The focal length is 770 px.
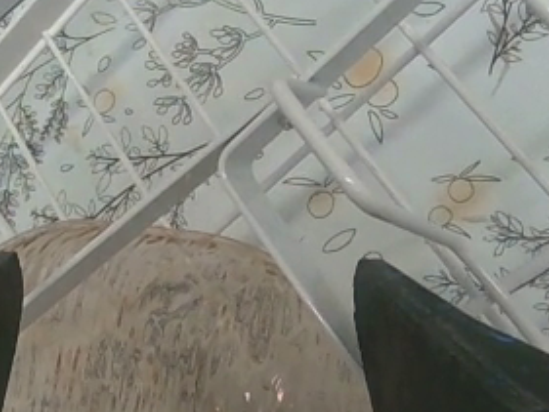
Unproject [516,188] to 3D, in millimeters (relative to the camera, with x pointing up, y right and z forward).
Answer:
(5, 63, 210)

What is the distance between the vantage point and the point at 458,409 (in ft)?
0.316

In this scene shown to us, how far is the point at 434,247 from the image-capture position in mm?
214

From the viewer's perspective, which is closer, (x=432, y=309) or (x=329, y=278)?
(x=432, y=309)

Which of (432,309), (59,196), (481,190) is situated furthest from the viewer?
(59,196)

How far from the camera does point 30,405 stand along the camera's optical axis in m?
0.178

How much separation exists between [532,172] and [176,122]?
11.2cm

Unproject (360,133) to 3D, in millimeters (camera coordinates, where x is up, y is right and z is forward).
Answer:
(21, 25, 229)

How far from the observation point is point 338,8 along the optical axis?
0.235 meters

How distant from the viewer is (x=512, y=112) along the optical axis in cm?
21.2

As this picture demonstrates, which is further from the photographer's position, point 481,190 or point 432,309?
point 481,190

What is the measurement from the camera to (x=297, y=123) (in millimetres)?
120

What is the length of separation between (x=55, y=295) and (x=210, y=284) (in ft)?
0.118

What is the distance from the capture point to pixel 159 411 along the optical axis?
167mm

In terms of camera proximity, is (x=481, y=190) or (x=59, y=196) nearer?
(x=481, y=190)

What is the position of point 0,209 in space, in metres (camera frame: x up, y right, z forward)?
(-0.002, -0.104, 0.284)

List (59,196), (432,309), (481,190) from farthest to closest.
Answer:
(59,196) > (481,190) > (432,309)

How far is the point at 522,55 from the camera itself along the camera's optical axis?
0.697ft

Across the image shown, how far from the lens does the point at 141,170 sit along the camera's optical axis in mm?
259

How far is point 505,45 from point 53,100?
0.516 feet

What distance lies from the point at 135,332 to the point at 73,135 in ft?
0.398

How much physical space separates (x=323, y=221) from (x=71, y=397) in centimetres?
9.2

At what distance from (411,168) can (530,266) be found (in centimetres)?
4.1
